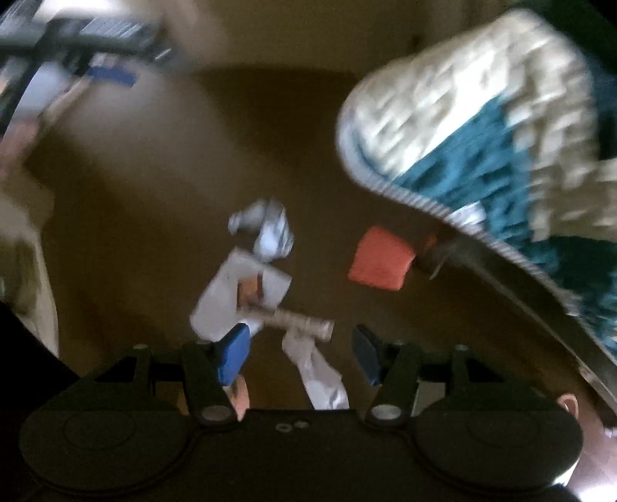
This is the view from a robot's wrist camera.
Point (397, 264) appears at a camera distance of 418 mm.
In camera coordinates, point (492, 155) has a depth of 156 mm.
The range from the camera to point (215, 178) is 568 mm.
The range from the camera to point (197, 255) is 499 mm.
